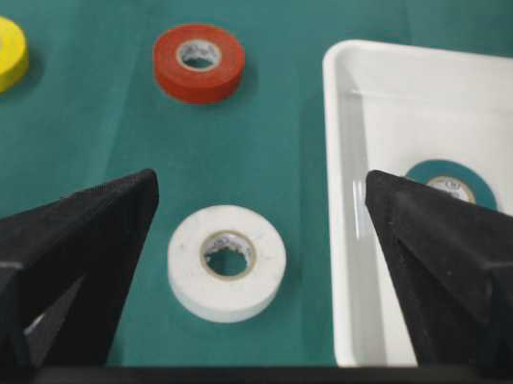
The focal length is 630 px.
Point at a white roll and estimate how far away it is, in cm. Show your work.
Position in the image: (216, 297)
Endpoints: (168, 263), (284, 263)
Apparent span = 284 − 168 = 116 px
True span ≈ 7.5 cm
Depth = focal length × true span ÷ apparent span = 630 × 7.5 ÷ 116 = 40.7 cm
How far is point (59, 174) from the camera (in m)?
0.442
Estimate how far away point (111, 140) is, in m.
0.466
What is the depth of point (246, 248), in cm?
42.2
